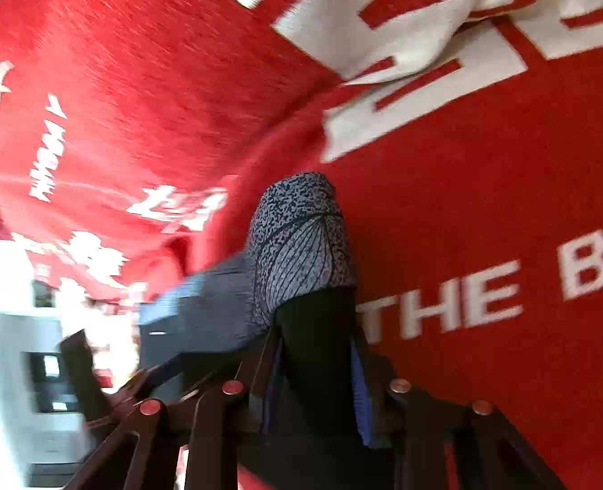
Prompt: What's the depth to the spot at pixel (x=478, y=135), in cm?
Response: ~12.2 cm

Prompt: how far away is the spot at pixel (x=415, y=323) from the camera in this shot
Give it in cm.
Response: ~12.9 cm

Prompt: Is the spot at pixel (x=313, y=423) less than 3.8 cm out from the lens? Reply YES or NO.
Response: NO

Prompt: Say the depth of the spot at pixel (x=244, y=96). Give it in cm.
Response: ~18.1 cm

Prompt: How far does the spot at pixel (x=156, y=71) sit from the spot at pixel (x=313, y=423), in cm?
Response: ~23.8 cm

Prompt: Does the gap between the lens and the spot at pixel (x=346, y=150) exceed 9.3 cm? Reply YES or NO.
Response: YES

